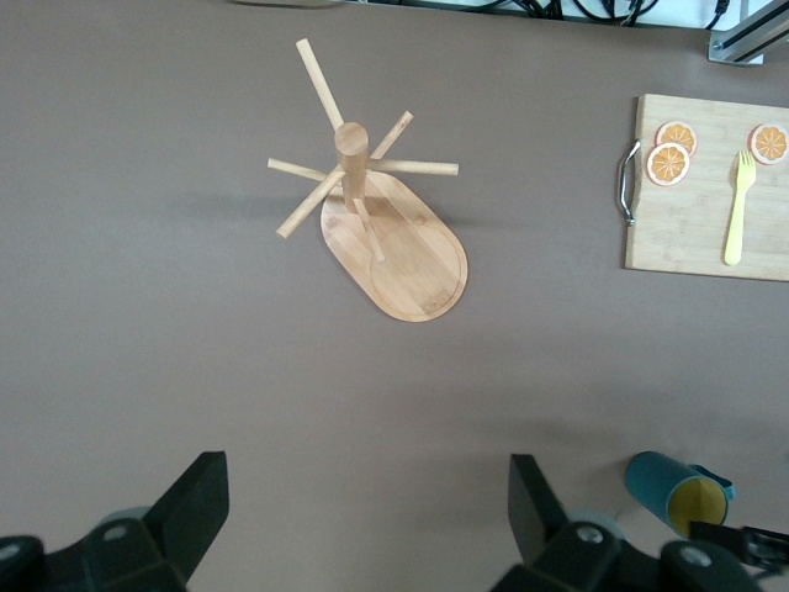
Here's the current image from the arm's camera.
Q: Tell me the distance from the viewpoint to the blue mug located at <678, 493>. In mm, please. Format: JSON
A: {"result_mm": 589}
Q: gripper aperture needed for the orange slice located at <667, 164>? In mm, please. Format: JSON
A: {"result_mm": 59}
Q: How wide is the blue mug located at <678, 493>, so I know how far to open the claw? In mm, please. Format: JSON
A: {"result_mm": 80}
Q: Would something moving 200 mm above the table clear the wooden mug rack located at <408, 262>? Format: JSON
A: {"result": false}
